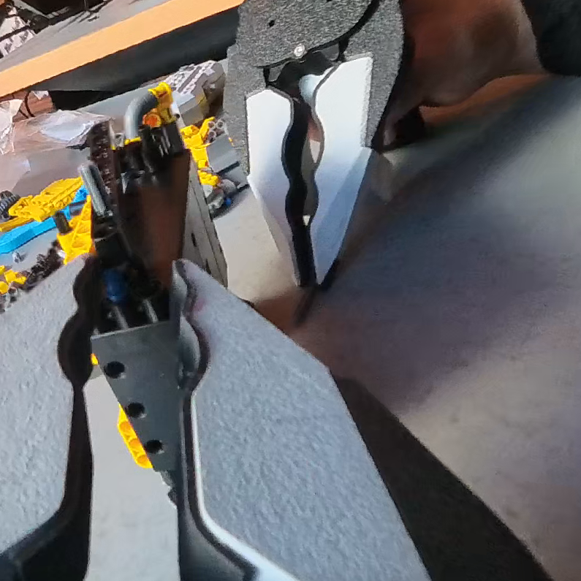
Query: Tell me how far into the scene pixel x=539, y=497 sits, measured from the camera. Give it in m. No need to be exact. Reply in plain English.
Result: 0.18 metres or so.
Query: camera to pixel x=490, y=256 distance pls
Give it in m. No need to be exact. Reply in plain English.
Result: Approximately 0.28 metres.
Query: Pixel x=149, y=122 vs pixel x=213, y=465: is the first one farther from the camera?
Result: yep
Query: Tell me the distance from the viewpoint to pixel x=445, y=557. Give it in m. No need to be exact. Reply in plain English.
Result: Roughly 0.07 metres.
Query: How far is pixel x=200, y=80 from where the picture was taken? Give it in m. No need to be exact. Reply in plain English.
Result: 0.55 metres or so.
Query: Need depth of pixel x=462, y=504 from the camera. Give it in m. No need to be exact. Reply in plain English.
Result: Approximately 0.08 metres.
